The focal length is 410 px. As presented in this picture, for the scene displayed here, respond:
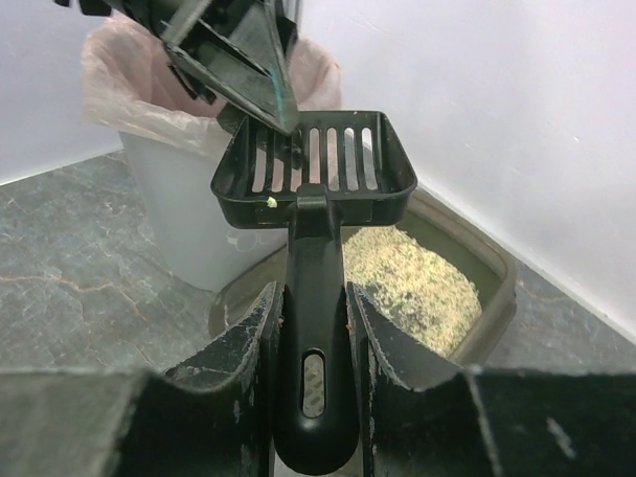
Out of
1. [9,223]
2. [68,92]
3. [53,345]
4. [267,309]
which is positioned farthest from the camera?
[68,92]

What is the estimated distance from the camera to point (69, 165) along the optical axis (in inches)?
26.88

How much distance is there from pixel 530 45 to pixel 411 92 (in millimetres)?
216

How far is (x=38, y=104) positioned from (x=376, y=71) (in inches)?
23.20

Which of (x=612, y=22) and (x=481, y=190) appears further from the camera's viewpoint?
(x=481, y=190)

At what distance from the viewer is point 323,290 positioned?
0.143 m

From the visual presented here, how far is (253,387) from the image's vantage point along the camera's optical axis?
7.5 centimetres

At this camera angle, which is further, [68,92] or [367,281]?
[68,92]

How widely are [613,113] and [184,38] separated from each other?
1.768ft

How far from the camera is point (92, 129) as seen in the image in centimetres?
74.2

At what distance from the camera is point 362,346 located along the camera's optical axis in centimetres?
9.5

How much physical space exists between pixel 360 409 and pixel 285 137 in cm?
19.2

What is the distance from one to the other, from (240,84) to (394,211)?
0.120 m

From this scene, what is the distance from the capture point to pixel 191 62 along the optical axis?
0.232m

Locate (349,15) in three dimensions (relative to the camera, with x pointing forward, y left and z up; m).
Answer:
(0.773, -0.060, 0.423)

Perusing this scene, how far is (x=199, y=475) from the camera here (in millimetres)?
53

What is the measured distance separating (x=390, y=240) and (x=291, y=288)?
492mm

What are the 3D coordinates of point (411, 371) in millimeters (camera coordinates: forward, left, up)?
(74, -17, -24)

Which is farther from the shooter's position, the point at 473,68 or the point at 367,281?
the point at 473,68

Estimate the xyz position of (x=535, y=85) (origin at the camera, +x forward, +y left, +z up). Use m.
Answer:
(0.576, -0.308, 0.218)

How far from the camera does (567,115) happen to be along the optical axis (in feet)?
1.835

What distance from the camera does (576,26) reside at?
0.513 metres

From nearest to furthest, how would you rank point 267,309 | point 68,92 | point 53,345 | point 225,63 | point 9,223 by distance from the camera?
1. point 267,309
2. point 225,63
3. point 53,345
4. point 9,223
5. point 68,92
